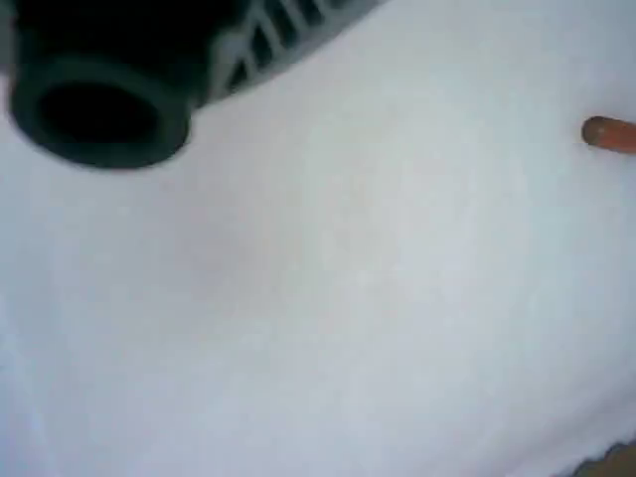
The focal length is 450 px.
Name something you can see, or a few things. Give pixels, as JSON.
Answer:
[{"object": "single black cylindrical sleeve", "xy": [99, 113]}]

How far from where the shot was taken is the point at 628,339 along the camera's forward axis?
0.593ft

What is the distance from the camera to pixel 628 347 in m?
0.18

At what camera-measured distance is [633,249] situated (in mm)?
189
